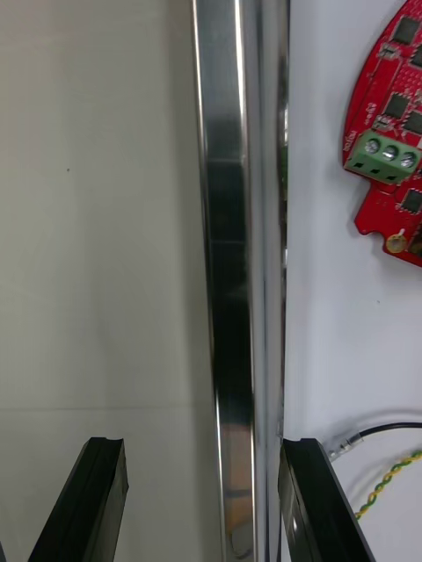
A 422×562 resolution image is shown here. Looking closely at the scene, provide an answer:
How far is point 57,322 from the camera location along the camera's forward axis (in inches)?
5.33

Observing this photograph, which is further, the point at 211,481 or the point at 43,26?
the point at 211,481

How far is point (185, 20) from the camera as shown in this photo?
0.104 m

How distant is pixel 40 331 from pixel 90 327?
21 millimetres

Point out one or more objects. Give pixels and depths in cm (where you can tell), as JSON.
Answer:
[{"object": "metal tray", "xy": [230, 264], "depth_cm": 9.3}, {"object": "cable", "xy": [390, 479]}]

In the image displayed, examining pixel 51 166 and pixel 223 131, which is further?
pixel 51 166

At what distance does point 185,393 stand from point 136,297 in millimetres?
45

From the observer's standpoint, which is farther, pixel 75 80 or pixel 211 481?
pixel 211 481

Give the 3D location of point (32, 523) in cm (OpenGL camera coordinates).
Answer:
(-8.2, -11.8, -16.6)

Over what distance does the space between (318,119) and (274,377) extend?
9.0 cm

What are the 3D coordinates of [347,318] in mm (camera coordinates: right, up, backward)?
(52, -13, -124)

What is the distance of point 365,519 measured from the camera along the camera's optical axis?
5.82 inches

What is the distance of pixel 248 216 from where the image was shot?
9.0 centimetres

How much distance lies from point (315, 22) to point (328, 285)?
0.266ft

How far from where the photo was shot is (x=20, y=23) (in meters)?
0.107

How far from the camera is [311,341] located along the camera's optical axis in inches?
5.00

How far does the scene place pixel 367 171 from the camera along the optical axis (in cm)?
10.4

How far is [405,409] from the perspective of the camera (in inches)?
5.20
